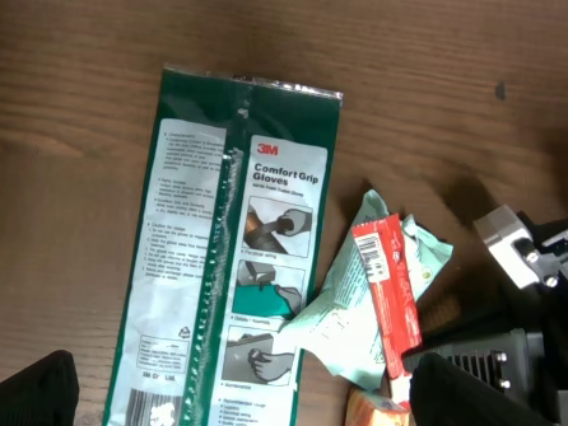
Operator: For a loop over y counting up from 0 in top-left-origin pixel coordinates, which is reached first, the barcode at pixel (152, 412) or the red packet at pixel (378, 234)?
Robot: The red packet
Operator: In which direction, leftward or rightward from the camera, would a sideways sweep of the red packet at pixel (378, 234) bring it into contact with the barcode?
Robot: Leftward
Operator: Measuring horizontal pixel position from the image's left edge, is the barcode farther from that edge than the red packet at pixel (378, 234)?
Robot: No
